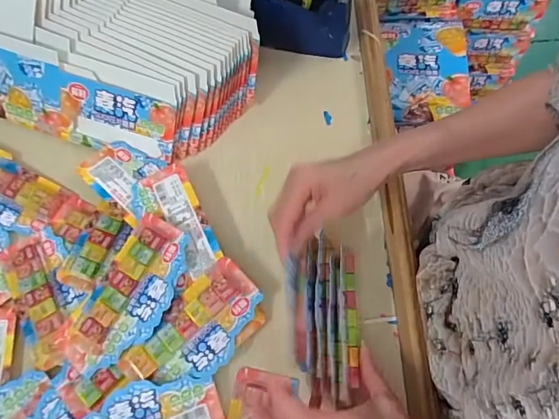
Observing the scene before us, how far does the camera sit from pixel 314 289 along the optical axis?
15.46 inches

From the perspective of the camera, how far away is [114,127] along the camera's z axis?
0.504 metres

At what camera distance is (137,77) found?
18.87 inches

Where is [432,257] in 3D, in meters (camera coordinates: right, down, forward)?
(0.151, 0.047, 0.413)

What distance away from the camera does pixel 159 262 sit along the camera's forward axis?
437 mm

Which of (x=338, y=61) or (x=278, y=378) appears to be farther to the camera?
(x=338, y=61)

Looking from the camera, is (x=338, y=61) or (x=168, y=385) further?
(x=338, y=61)

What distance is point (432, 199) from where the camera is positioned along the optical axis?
0.527m

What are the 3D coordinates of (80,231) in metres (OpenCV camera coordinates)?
(-0.225, 0.025, 0.484)

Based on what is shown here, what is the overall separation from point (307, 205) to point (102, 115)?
0.953 feet

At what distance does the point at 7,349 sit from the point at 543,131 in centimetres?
56.1

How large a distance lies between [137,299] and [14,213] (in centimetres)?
20.4

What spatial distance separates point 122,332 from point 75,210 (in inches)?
6.53

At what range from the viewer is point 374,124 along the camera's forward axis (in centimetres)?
49.9

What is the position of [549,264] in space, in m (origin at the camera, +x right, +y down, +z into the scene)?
(0.137, 0.028, 0.211)

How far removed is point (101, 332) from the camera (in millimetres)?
419

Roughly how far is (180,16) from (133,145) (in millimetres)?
160

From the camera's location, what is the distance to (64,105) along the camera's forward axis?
1.676 ft

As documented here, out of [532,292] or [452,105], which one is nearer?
[532,292]

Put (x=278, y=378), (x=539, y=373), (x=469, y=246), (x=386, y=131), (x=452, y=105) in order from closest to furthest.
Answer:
(x=539, y=373) < (x=469, y=246) < (x=278, y=378) < (x=386, y=131) < (x=452, y=105)

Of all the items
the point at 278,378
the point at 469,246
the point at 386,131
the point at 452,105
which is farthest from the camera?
the point at 452,105

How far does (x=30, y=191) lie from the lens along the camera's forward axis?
50.5 cm

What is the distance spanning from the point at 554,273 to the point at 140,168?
1.392 ft
